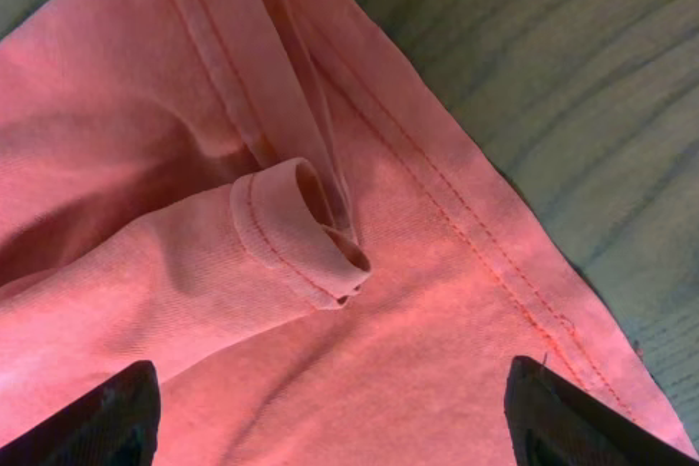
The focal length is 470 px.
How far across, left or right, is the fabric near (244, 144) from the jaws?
0.022 m to the left

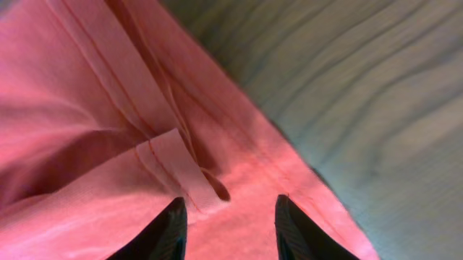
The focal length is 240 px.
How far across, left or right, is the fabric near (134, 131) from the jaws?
0.046 m to the left

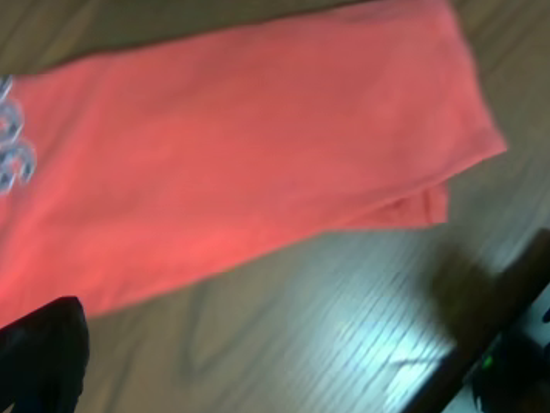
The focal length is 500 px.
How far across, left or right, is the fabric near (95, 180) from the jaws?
0.184 m to the left

